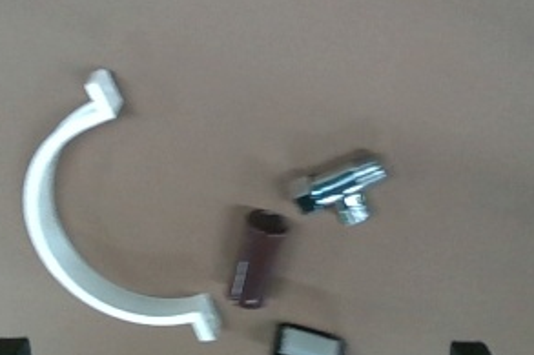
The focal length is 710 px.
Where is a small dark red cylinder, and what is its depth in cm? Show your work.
Position in the image: (265, 233)
Opposite edges: (240, 304), (270, 212)
Apparent span = √((270 - 240)² + (304 - 212)²) = 97 px
Real span ≈ 6.5 cm
Depth = focal length × real span / apparent span = 710 × 6.5 / 97 = 47.6 cm
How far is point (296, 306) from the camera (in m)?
0.50
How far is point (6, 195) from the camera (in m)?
0.49
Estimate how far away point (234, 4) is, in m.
0.43
